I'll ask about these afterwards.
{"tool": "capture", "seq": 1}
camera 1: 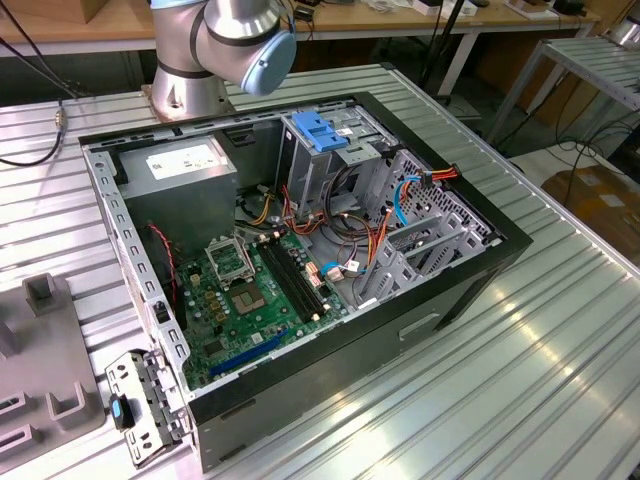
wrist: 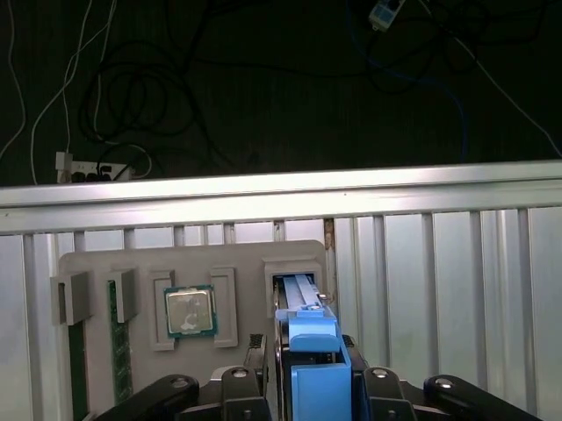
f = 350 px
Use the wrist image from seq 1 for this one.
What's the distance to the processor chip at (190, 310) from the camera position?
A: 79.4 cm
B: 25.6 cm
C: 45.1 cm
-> B
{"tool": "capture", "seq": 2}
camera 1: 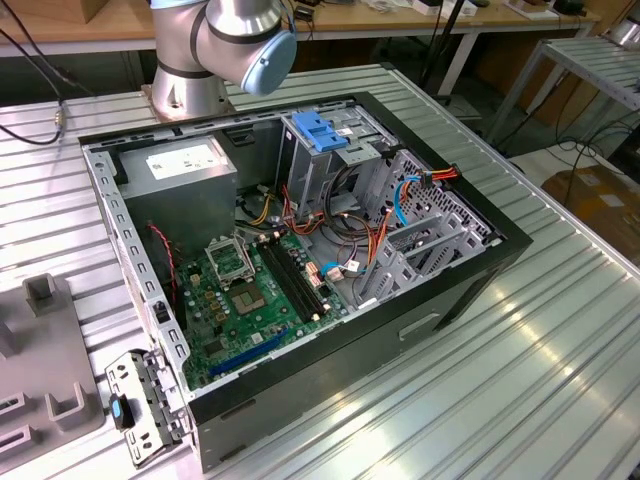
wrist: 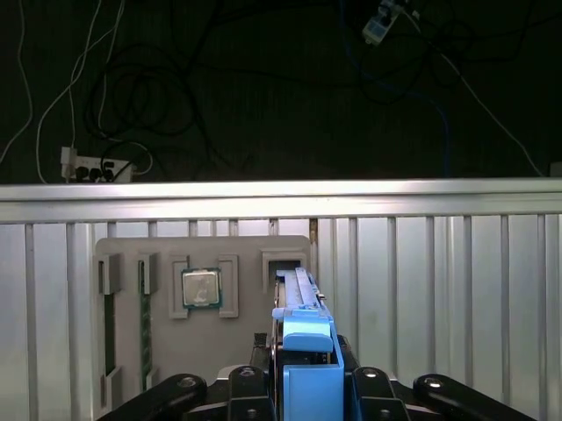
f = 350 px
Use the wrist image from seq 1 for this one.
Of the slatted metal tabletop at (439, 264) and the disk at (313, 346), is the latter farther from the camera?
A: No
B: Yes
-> A
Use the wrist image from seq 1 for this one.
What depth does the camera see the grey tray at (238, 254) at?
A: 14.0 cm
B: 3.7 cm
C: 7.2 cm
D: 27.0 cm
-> D
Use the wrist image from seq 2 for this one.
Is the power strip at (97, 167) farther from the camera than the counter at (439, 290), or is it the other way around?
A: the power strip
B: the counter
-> A
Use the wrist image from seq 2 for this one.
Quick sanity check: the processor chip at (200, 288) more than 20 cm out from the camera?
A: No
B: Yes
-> B
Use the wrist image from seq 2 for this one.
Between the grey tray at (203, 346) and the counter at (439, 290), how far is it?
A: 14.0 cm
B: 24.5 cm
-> B
